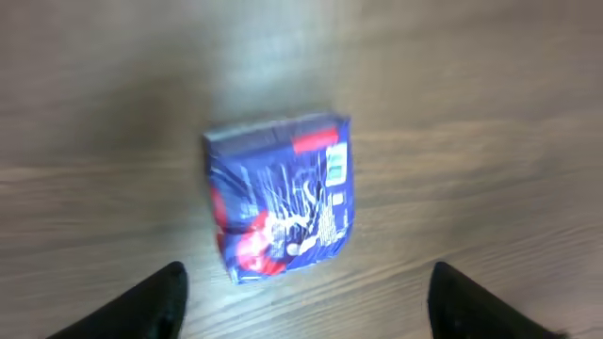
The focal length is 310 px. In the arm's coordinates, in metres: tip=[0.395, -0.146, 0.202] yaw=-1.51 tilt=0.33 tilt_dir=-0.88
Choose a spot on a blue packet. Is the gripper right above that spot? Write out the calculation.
Blue packet: pixel (279, 169)
Where the gripper would land: (249, 165)
Offset right in the image ≈ 0.024 m
Offset up in the image ≈ -0.004 m
Image right, in the arm's axes = (cos(yaw), sin(yaw)) = (cos(-1.51), sin(-1.51)) = (0.061, -0.998)
Image up, in the arm's axes = (-sin(yaw), cos(yaw)) = (0.998, 0.061)
Move = offset right * image right + offset up * image up = 0.024 * (0.061, -0.998) + (-0.004) * (0.998, 0.061) = (-0.003, -0.024) m
Goal = tip + move = (0.395, -0.146) + (-0.003, -0.024) = (0.392, -0.170) m
Length of the move = sqrt((-0.003)^2 + (-0.024)^2) = 0.024 m
Lined up (within 0.02 m)? 0.024 >= 0.02, so no
